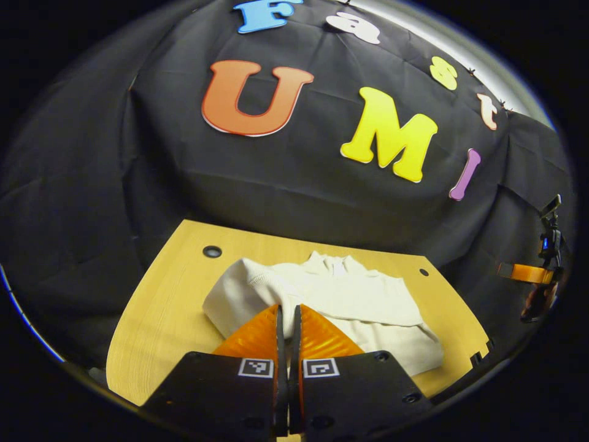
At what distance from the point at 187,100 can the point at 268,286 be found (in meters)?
0.599

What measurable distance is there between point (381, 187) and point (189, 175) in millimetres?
625

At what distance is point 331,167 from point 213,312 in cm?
52.6

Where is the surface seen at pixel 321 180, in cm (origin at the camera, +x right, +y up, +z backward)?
(8.4, 14.1, -58.9)

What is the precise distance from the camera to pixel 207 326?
0.279 m

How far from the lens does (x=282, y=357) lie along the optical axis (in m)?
0.071

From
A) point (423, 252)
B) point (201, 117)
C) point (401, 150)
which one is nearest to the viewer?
point (201, 117)

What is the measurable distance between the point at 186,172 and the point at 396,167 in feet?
2.234

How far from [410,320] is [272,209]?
21.63 inches

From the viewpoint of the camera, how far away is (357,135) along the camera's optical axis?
522mm

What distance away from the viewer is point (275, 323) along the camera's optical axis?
0.105 m

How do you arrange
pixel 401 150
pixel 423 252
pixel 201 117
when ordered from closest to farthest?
pixel 201 117, pixel 401 150, pixel 423 252

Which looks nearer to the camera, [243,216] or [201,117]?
[201,117]

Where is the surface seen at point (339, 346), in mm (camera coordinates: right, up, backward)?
(23, -73, -80)

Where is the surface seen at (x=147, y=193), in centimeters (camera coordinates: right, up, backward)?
(-49.2, 11.0, -51.8)

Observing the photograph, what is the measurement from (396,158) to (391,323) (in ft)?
1.836

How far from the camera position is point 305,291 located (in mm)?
421

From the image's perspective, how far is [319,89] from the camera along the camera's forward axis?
1.478 ft

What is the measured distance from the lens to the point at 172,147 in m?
0.465

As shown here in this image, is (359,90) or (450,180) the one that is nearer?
(359,90)

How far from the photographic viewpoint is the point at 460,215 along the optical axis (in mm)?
707

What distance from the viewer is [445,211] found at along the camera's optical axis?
68.3cm

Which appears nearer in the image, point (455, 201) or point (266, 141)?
point (266, 141)
